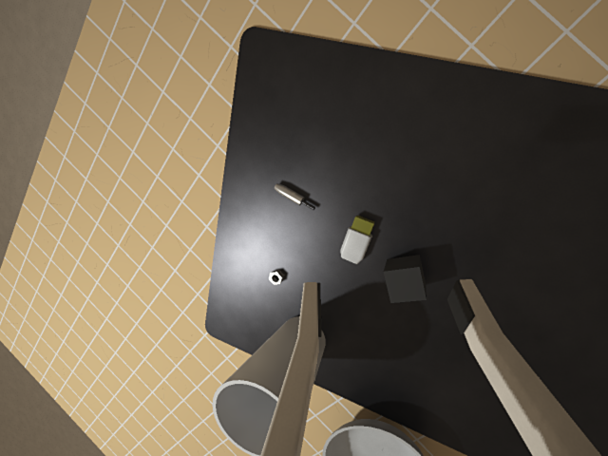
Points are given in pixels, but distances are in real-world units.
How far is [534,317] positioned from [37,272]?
0.63m

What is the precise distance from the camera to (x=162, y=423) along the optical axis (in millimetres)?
457

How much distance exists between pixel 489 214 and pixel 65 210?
0.49 meters

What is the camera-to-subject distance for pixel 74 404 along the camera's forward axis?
20.92 inches

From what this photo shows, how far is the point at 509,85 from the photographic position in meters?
0.20

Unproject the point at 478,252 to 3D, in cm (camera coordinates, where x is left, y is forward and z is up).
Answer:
(-14.2, 23.8, -2.0)

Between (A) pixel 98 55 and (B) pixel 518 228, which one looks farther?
(A) pixel 98 55

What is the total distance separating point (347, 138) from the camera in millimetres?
252

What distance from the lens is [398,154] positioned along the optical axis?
9.49 inches

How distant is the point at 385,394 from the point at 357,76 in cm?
30.1

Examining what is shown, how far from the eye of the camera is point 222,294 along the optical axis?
1.137 feet

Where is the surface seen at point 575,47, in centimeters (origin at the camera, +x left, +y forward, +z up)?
(-17.8, 18.8, 11.8)

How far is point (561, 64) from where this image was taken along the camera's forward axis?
0.632 feet

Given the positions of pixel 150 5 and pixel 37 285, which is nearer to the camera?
pixel 150 5

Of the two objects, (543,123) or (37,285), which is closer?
(543,123)

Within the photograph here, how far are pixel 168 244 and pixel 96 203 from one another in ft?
0.37

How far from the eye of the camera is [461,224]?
0.24 metres

